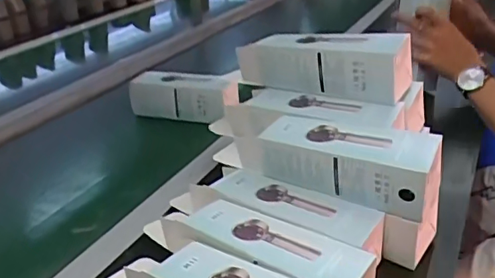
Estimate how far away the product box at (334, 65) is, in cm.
56.6
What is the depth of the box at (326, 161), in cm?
50.7
